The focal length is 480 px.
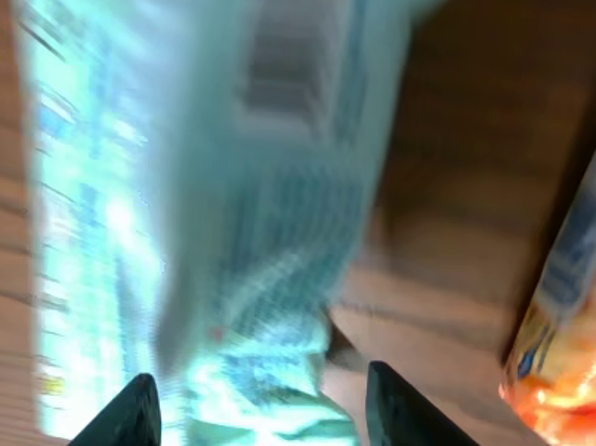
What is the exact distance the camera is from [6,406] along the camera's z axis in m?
0.140

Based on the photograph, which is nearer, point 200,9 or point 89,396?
point 200,9

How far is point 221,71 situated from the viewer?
10.4cm

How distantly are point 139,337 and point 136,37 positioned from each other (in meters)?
0.076

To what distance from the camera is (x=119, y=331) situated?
5.05 inches

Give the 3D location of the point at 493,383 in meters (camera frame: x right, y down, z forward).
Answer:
(0.051, 0.042, 0.131)

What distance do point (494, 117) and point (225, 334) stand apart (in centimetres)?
8.1

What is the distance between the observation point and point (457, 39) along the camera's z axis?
0.104 metres

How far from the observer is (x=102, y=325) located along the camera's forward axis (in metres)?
0.128

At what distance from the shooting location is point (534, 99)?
0.107 m

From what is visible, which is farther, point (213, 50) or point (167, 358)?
point (167, 358)

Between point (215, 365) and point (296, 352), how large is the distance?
0.071 feet

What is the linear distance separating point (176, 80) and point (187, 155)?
1.7 centimetres

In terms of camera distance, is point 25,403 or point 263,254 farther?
point 25,403

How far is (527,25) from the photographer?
10.3 centimetres

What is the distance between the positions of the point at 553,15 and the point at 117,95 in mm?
93

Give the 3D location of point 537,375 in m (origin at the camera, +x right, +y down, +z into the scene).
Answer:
(0.051, 0.033, 0.108)

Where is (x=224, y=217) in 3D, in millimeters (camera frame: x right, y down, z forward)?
(-18, -1, 113)

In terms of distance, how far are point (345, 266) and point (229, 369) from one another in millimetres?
41

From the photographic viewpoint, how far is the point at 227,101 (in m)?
0.106

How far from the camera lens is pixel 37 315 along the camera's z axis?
0.129 meters
